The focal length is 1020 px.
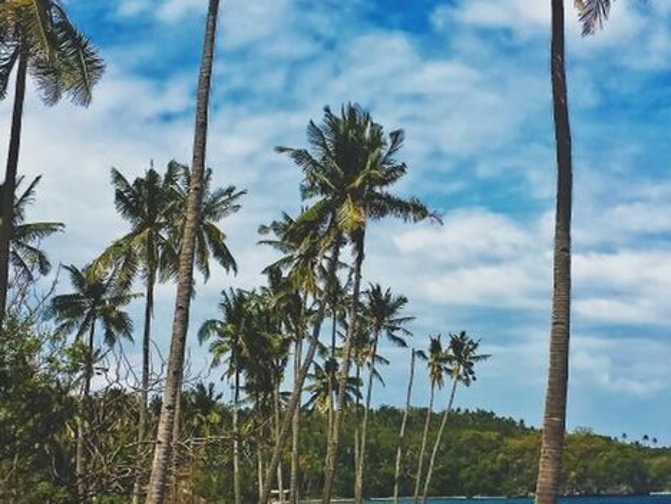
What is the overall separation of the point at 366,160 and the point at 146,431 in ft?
38.2

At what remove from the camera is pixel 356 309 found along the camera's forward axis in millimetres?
35739

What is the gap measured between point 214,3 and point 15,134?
5076 millimetres

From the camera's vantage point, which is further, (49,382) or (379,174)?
(379,174)

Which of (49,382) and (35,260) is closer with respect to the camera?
(49,382)

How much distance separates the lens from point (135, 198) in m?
37.6

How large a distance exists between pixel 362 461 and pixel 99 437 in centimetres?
2343

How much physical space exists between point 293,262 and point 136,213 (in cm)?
800

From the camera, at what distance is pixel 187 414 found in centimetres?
5180

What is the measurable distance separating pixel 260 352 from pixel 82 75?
2639cm

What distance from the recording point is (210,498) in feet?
235

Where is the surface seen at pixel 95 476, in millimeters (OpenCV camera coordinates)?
(-5335, 4977, 23090)

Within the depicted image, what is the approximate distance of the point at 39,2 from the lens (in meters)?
20.7

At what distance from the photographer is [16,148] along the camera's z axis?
2052 centimetres

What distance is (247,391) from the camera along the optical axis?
50670mm

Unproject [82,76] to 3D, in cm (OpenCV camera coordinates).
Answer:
(-551, -382, 2253)

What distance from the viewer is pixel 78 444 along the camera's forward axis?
86.1 ft

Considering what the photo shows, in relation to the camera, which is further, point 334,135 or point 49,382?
point 334,135

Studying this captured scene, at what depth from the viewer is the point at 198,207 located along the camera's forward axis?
21232mm

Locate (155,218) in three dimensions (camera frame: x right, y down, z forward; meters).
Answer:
(-6.54, -1.21, 37.62)

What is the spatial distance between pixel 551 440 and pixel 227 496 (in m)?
64.5
